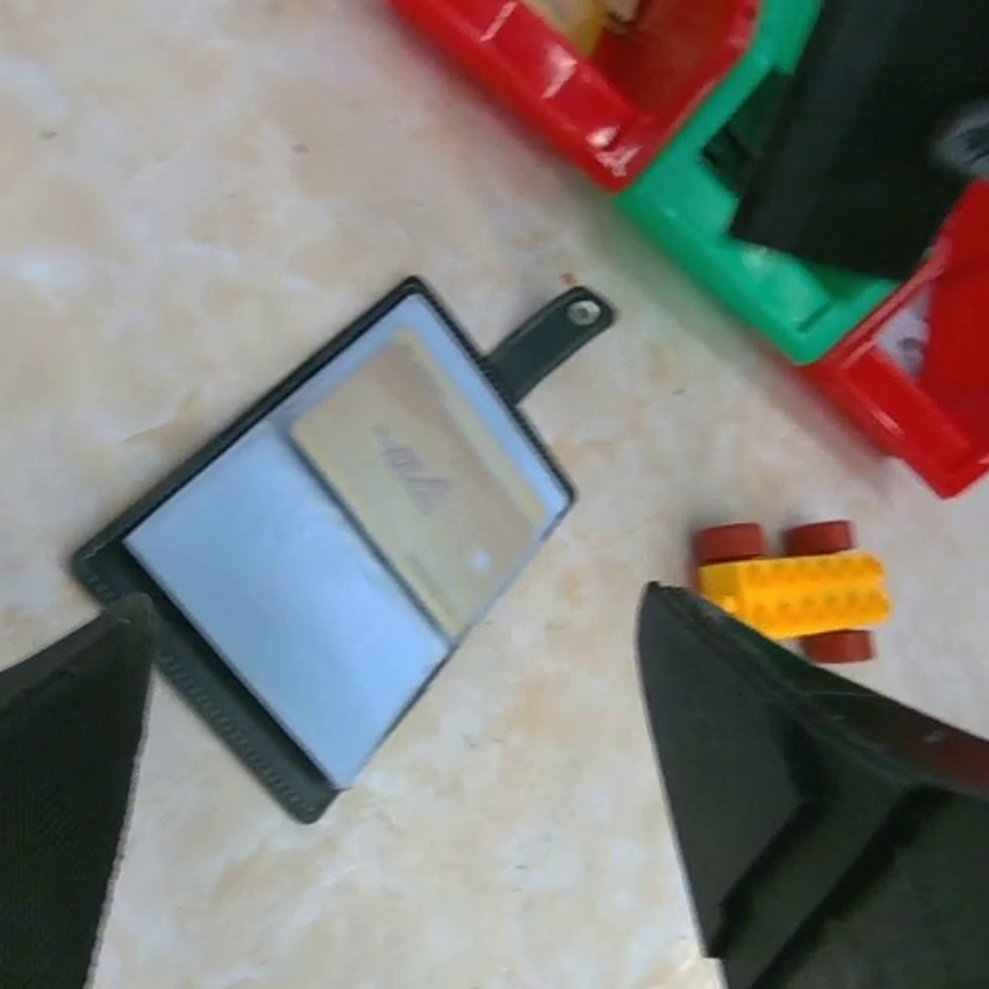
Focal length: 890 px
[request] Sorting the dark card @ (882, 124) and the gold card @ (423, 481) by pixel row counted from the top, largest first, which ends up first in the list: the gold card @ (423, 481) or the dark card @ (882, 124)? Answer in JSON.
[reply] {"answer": "the gold card"}
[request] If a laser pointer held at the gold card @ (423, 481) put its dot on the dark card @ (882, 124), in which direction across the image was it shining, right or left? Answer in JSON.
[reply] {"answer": "right"}
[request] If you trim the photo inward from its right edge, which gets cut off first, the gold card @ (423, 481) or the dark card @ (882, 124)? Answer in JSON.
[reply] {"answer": "the dark card"}
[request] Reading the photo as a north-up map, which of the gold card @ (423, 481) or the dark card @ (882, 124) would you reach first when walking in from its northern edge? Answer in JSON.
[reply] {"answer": "the dark card"}
